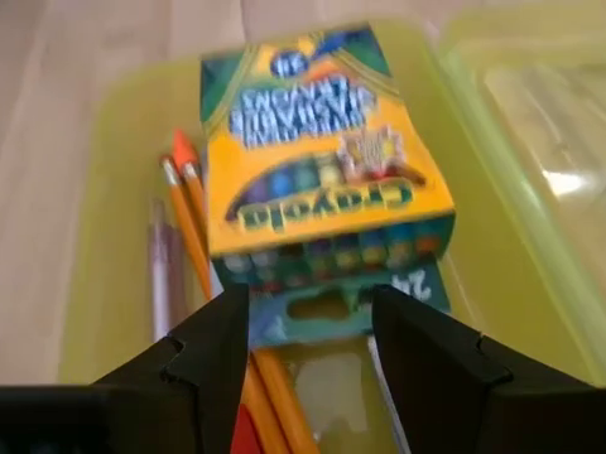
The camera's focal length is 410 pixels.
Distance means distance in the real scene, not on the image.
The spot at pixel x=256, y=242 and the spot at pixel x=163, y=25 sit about 0.202 m from each other.
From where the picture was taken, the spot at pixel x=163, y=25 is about 0.251 m away.
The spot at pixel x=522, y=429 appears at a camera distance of 0.054 m.
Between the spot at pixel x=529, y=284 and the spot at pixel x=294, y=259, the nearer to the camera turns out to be the spot at pixel x=294, y=259.
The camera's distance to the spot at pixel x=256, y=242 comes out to 0.117 m.
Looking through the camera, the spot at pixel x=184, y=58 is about 0.232 m away.
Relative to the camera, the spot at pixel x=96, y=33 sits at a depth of 0.255 m.
